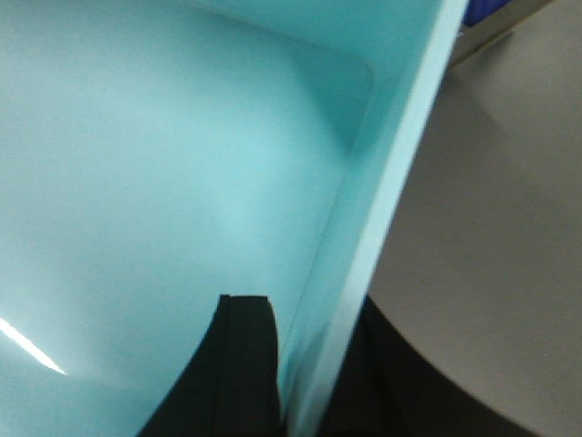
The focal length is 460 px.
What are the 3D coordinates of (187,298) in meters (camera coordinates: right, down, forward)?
(-0.040, 0.031, 0.181)

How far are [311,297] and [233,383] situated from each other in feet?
0.224

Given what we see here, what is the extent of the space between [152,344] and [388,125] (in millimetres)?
126

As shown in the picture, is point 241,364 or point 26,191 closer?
point 241,364

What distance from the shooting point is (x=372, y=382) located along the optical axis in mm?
79

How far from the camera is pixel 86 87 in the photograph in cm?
17.7

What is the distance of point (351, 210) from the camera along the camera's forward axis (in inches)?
5.02

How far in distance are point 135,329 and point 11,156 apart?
3.24 inches

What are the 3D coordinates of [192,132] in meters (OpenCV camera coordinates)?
(-0.038, -0.033, 0.176)

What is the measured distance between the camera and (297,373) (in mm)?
99

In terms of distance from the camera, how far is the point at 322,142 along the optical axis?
0.177 metres

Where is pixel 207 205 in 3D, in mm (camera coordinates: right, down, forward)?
(-32, -5, 177)

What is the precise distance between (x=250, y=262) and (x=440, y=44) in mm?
112

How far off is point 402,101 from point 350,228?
1.30 inches

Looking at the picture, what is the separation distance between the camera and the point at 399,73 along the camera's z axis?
0.132 metres

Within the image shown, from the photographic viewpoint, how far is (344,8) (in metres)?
0.148

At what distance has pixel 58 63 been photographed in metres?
0.177

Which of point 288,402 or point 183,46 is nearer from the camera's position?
point 288,402

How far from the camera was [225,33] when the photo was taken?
0.178m

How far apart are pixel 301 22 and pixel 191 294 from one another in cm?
11.1

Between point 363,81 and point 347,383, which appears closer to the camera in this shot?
point 347,383
